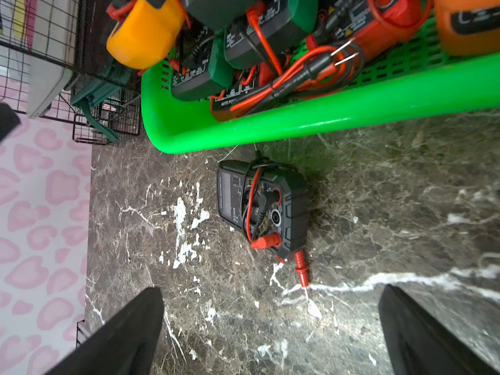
Judged by distance to the camera, the black multimeter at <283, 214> versus the green basket at <421, 84> is farther.
The black multimeter, when compared with the green basket at <421, 84> in the photo, sits on the left.
Sliding the green basket at <421, 84> over to the black multimeter would move it in the image in this vertical direction: down.
